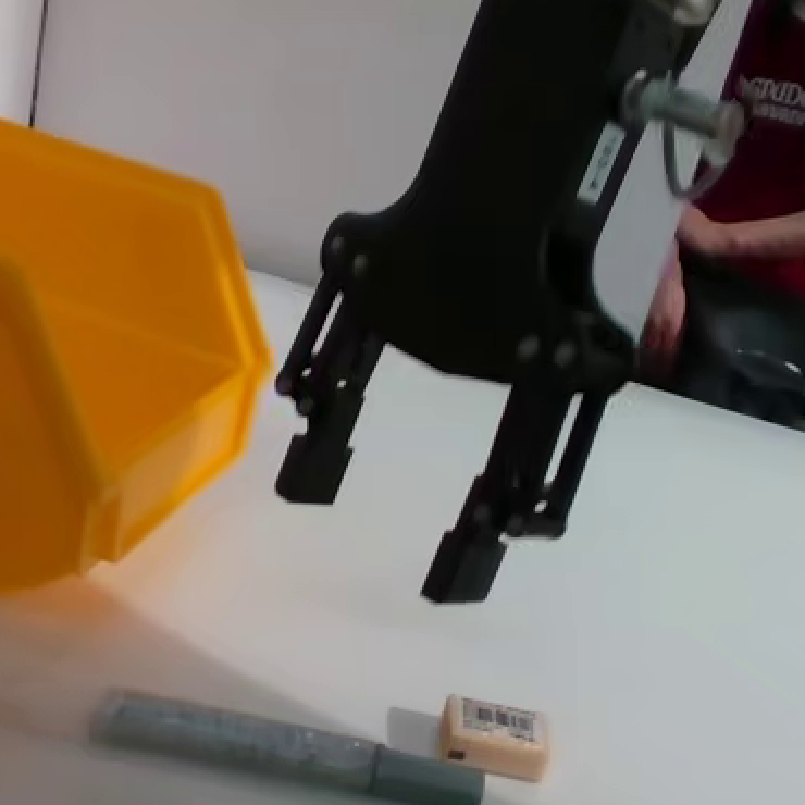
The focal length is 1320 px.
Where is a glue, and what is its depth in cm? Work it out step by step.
Location: (283, 749)
Opposite edges: (94, 712), (482, 791)
Span in the image = sqrt((482 - 94)^2 + (791 - 712)^2) = 396 px
Actual span: about 11.2 cm
Depth = focal length * actual span / span in the image = 1320 * 11.2 / 396 = 37.3 cm
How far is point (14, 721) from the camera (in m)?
0.376
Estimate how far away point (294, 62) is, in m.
0.782
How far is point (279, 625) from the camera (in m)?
0.453
